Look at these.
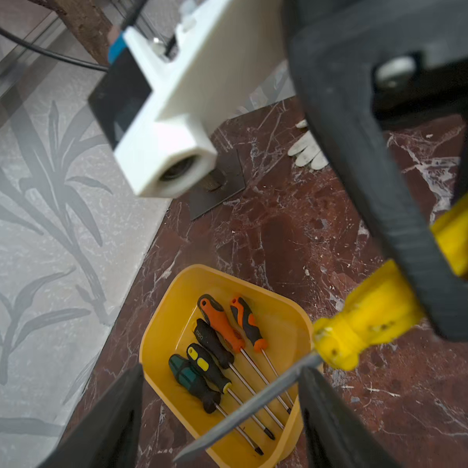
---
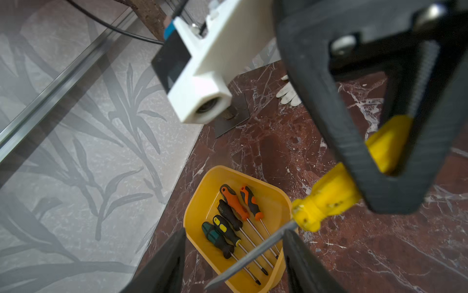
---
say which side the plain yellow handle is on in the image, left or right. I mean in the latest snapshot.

Right

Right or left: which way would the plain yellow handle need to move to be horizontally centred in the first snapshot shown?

Left

